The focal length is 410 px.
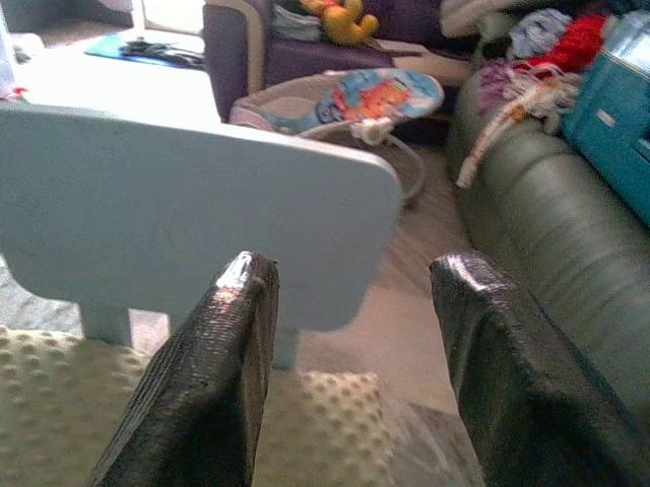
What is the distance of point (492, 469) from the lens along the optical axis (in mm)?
72

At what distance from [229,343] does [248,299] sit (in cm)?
1.1

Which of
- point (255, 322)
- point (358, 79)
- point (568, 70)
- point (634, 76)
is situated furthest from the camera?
point (358, 79)

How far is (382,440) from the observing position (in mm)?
405

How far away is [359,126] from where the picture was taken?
3.919 feet

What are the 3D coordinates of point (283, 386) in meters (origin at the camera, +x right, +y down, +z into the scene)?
(-0.046, 0.154, 0.430)

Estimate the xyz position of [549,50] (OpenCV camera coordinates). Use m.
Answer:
(0.611, -0.516, 1.156)

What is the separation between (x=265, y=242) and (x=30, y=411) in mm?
252

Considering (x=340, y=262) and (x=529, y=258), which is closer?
(x=340, y=262)

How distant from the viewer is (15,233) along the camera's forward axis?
0.37 meters

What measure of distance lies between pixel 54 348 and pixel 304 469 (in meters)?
0.27

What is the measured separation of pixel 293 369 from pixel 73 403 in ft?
0.68

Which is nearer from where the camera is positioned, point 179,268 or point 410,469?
point 179,268

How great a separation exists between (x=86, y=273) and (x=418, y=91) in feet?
3.93

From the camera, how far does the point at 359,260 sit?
1.285ft

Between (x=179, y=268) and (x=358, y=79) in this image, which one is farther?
(x=358, y=79)

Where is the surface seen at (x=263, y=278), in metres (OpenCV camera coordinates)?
(-0.013, 0.008, 0.083)

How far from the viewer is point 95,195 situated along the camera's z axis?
14.00 inches

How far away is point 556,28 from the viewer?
1180mm

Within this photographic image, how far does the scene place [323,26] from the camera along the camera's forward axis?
1613 mm

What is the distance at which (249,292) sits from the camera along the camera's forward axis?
0.249ft

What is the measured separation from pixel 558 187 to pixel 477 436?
0.90 meters

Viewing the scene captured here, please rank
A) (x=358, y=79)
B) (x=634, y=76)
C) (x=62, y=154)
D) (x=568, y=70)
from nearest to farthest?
1. (x=62, y=154)
2. (x=634, y=76)
3. (x=568, y=70)
4. (x=358, y=79)
